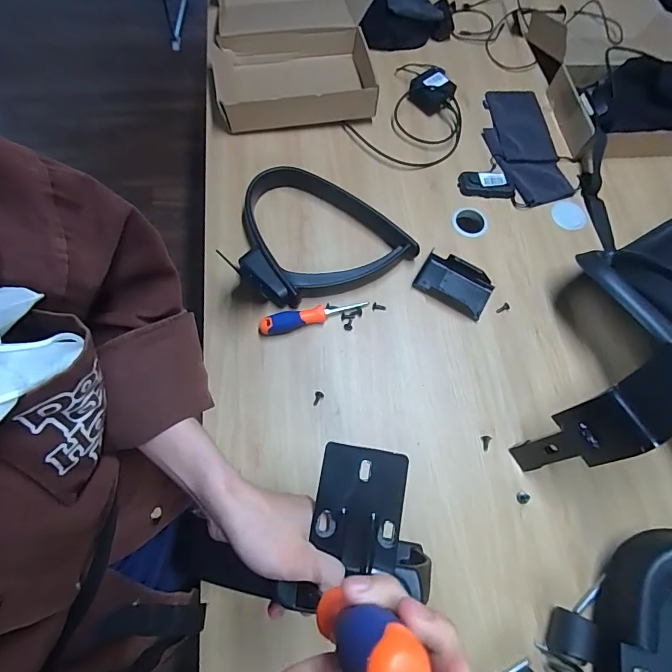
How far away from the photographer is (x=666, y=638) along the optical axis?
513mm

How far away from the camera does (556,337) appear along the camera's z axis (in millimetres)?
714

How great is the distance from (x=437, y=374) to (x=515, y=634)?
35.3cm

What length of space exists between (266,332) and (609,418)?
486mm

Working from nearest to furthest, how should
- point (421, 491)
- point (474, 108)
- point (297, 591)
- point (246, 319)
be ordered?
point (297, 591)
point (421, 491)
point (246, 319)
point (474, 108)

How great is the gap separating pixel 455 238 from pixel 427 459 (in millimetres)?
411

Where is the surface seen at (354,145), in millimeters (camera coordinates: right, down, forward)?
(39, -401, 843)

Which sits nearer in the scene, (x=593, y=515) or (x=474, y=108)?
(x=593, y=515)

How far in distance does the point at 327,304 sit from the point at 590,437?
0.420m

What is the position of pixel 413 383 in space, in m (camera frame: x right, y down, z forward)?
(0.125, 0.075, 0.672)

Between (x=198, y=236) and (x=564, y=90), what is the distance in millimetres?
1356

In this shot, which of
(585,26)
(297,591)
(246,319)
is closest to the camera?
(297,591)

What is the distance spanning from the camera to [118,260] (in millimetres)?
333

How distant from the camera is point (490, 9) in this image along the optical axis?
108.1cm

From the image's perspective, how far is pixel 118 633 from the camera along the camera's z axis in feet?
1.161

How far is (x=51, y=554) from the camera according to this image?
0.808ft

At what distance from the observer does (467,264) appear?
2.375 ft

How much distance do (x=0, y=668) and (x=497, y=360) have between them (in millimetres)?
663

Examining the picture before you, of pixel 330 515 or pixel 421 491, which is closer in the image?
pixel 330 515

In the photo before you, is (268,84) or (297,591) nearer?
(297,591)

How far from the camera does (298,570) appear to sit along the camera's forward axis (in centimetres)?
30.7

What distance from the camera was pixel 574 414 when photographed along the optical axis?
535 millimetres

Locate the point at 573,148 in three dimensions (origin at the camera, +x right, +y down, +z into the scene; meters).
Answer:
(0.518, -0.409, 0.873)
